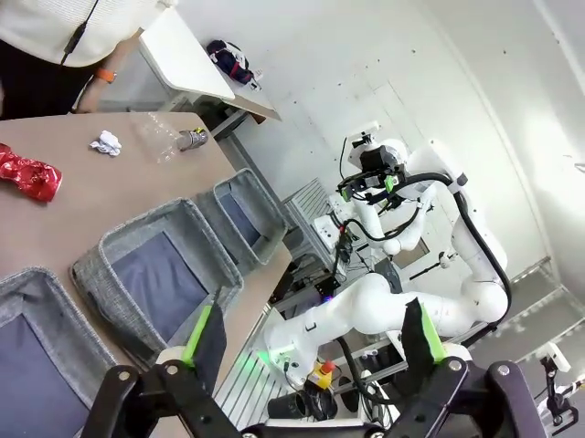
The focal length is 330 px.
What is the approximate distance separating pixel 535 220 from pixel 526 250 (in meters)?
0.386

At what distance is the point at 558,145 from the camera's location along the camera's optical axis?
1991 mm

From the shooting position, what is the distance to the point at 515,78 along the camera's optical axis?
2110 millimetres

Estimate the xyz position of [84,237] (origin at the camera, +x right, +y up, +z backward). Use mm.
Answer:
(-338, -21, -455)

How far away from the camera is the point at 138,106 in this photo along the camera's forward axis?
2.426 m

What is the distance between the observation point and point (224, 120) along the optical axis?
10.238ft

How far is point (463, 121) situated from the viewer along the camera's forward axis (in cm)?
316.6

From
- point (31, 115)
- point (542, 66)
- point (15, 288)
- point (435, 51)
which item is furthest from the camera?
point (435, 51)

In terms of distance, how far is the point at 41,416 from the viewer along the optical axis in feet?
0.823

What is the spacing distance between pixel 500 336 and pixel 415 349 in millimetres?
3525

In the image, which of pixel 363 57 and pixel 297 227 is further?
pixel 363 57

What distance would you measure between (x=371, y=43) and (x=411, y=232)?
2.471 meters

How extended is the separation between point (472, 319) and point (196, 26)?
2772 millimetres

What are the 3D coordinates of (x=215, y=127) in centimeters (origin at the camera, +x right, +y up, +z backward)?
(-87.2, 104.4, -339.5)

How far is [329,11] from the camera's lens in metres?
3.214

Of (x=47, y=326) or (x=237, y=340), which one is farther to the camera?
(x=237, y=340)

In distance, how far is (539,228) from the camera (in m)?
3.174

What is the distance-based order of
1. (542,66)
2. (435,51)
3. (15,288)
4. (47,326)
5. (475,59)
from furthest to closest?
(435,51) → (475,59) → (542,66) → (47,326) → (15,288)

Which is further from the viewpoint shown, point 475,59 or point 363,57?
point 363,57

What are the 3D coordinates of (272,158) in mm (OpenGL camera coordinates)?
(-274, 768, -3801)

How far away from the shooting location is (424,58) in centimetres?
310.3

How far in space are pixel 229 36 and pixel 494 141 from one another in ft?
9.744

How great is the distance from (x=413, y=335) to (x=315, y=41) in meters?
3.857
